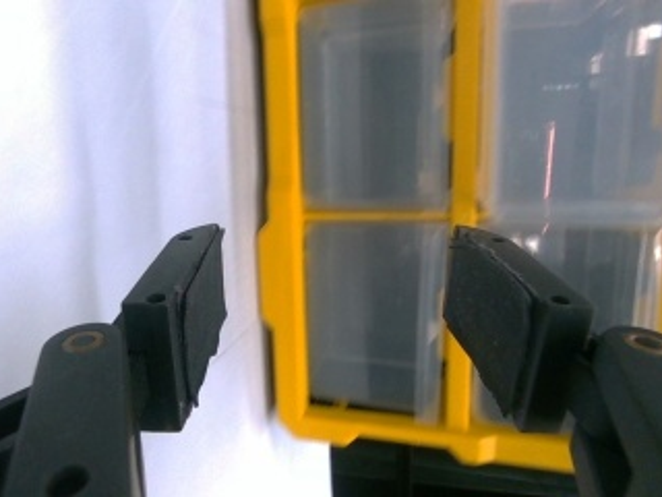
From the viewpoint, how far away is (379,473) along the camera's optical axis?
1397 mm

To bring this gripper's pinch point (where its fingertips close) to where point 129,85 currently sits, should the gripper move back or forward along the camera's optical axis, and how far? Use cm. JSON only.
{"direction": "forward", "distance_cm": 3.7}

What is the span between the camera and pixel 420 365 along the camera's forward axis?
252 mm

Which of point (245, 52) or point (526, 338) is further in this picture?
point (245, 52)

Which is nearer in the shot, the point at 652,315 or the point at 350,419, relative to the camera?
the point at 652,315

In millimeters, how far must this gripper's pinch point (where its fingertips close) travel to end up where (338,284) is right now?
154

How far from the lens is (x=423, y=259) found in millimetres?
243

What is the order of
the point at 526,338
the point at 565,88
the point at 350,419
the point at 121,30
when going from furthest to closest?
1. the point at 350,419
2. the point at 565,88
3. the point at 121,30
4. the point at 526,338

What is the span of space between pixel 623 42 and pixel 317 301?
0.198m

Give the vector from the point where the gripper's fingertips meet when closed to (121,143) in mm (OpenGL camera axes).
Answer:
(-71, 42, -34)

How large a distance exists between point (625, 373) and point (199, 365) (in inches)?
2.66

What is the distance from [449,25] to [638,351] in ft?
0.651

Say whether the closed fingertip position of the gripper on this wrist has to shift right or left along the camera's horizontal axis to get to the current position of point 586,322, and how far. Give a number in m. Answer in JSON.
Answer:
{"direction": "right", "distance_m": 0.040}

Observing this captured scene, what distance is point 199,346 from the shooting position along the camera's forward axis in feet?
0.274

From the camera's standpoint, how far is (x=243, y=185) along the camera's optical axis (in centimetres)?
24.2

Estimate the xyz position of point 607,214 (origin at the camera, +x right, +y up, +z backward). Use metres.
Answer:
(0.133, 0.017, -0.226)

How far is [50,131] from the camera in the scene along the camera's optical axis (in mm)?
118

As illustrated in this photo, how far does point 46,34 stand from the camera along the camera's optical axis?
0.380 feet

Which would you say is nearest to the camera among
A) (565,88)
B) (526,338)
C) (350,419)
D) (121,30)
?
(526,338)

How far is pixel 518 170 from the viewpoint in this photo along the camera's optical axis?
23.2 cm

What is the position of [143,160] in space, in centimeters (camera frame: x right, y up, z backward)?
(-6.8, 3.2, -15.9)

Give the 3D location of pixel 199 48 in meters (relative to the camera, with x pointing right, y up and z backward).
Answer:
(-0.059, 0.089, -0.195)

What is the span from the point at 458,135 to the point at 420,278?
7.6cm

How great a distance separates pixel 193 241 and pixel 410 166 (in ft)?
0.560

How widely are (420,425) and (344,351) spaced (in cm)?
5.9

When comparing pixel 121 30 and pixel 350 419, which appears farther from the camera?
pixel 350 419

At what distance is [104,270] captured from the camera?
140 mm
